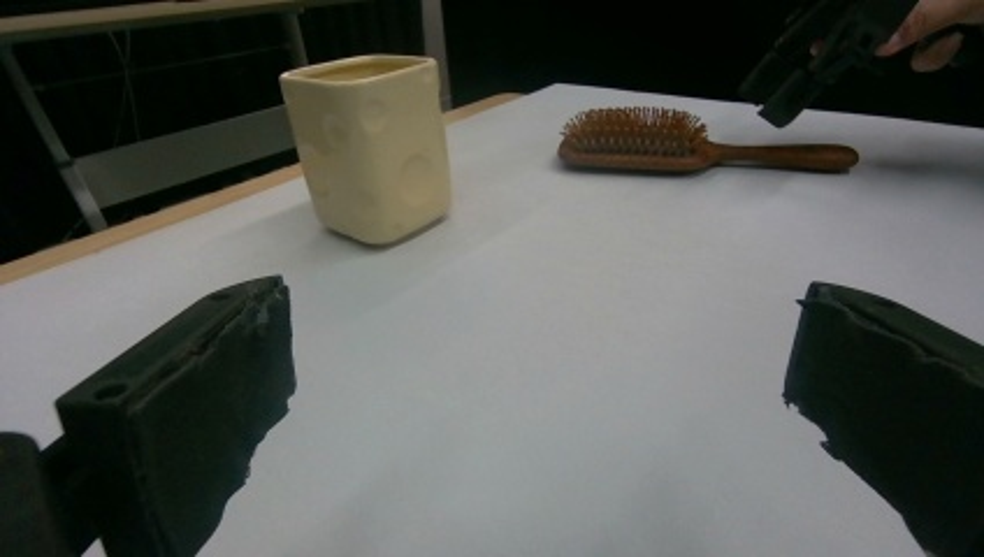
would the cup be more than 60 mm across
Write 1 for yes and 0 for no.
1

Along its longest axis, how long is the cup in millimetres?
140

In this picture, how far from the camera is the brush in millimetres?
413

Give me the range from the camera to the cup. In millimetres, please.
303

